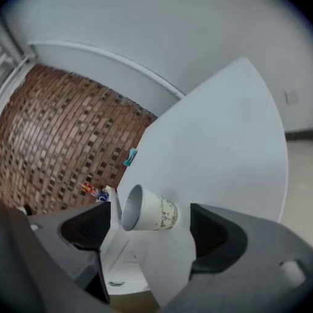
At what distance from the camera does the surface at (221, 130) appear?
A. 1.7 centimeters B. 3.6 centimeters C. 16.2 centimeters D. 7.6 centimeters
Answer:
C. 16.2 centimeters
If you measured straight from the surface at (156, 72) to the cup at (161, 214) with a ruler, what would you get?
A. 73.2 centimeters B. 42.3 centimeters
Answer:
A. 73.2 centimeters
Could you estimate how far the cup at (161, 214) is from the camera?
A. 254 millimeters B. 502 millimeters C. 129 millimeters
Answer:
C. 129 millimeters
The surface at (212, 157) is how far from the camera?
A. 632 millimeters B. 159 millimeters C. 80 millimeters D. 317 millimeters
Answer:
B. 159 millimeters
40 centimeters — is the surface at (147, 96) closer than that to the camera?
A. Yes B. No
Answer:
B. No
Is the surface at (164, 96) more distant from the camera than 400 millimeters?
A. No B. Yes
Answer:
B. Yes
